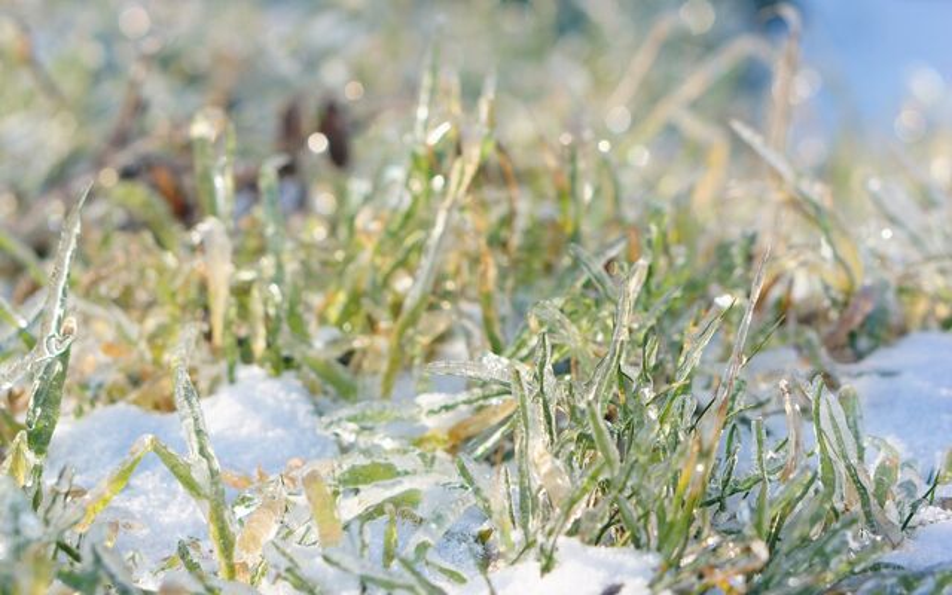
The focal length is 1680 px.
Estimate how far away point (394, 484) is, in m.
0.48
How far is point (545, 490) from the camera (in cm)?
45.0
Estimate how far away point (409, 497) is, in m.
0.48
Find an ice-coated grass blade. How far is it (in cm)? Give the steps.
Location: (206, 467)
Edge pixels: (185, 342), (232, 577)
Apparent size = √((232 − 185)² + (577 − 342)²) = 240 px
True size ≈ 6.5 cm
Depth = focal length × true size ÷ apparent size = 1680 × 6.5 ÷ 240 = 45.5 cm
